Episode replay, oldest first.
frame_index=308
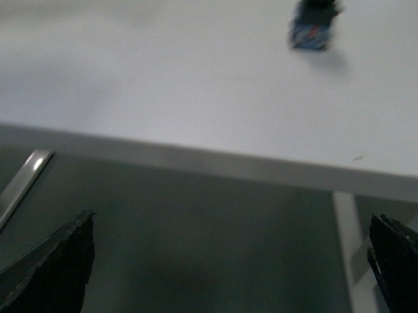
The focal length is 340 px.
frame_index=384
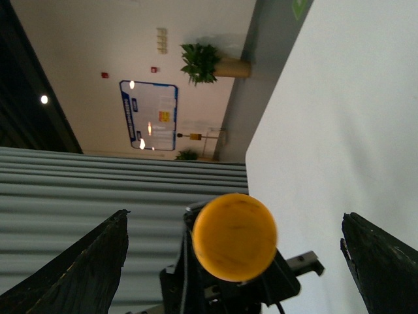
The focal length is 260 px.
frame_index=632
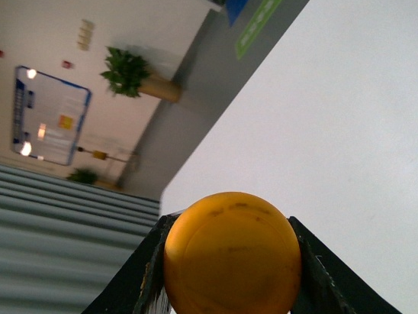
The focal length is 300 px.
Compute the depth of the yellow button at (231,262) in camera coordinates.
7.8cm.
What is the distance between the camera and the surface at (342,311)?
6.4cm.
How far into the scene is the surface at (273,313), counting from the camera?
7.7cm.
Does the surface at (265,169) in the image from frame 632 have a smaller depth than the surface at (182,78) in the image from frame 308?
No.
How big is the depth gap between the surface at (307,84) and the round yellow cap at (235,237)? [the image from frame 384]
38.9cm.
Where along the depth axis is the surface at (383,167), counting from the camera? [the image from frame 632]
31.3cm.
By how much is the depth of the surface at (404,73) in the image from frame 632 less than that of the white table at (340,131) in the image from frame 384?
8.3cm.
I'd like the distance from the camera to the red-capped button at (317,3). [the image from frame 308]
30.3cm.
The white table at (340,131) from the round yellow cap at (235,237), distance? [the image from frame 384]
34.9cm.
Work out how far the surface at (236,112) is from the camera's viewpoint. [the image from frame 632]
63.9cm.
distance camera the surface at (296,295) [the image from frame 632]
8.0cm.
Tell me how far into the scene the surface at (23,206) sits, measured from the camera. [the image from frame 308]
90.3cm.
